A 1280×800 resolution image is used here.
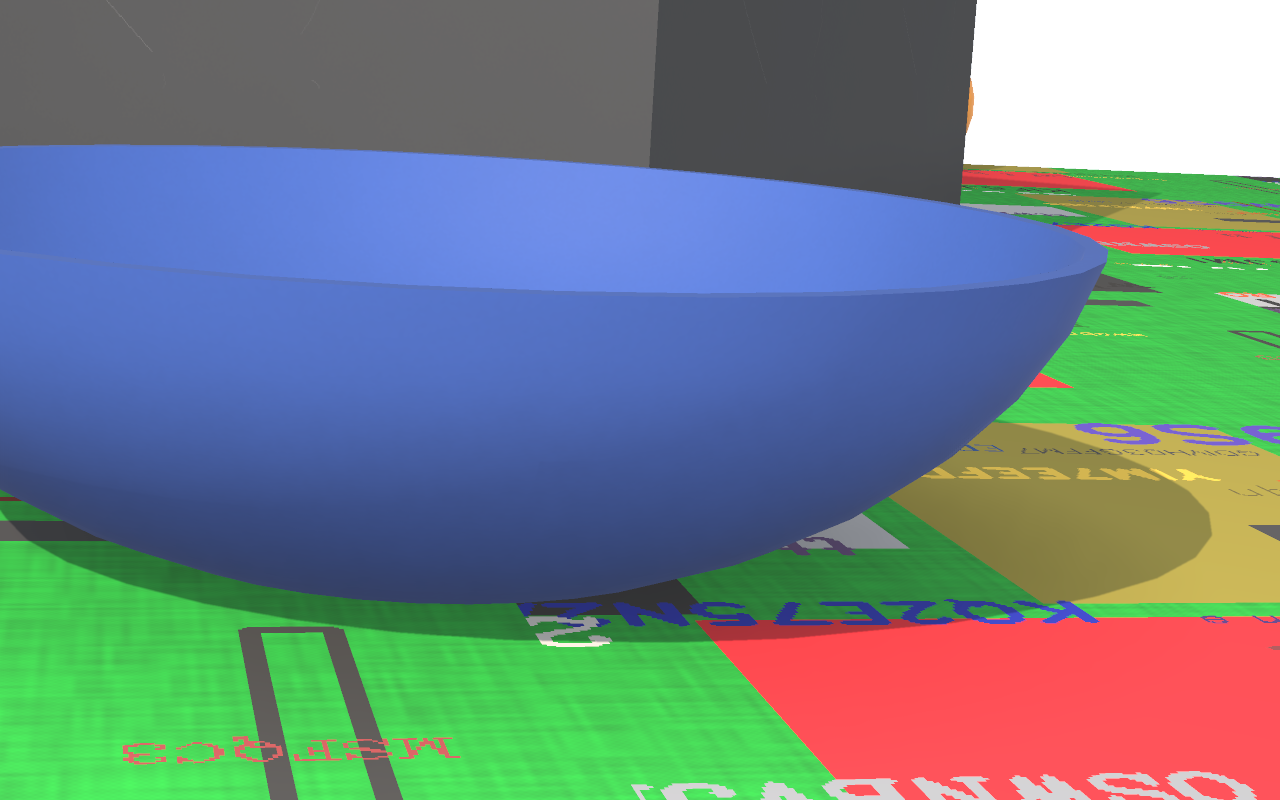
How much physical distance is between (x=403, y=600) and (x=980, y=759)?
0.260 feet

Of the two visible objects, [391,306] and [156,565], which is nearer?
[391,306]

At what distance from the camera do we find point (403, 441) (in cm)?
23.4

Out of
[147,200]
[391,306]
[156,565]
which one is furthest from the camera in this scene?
[147,200]

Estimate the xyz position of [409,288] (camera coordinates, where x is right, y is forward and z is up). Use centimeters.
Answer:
(-2.3, 22.3, 1.1)

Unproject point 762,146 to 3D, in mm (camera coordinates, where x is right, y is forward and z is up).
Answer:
(30, 552, 62)

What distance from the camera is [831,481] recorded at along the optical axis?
0.857 ft

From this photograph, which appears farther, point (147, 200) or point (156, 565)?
point (147, 200)

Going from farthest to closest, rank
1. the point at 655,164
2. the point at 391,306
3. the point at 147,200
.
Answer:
the point at 655,164, the point at 147,200, the point at 391,306

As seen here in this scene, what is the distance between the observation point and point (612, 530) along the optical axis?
0.829 feet

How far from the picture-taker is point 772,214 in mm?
382

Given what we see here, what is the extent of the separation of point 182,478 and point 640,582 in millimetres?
61

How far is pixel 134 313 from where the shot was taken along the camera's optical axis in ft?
0.750

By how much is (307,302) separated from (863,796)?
7.3 centimetres

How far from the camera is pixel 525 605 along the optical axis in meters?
0.283

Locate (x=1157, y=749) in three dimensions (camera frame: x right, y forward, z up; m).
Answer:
(0.055, 0.241, -0.037)

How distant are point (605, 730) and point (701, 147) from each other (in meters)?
0.289

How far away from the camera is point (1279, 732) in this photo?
0.250 metres

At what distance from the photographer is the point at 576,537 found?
25.3cm

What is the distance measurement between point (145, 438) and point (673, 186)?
168 mm

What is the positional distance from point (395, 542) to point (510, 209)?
0.154 m

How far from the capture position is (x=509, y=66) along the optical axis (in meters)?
0.489
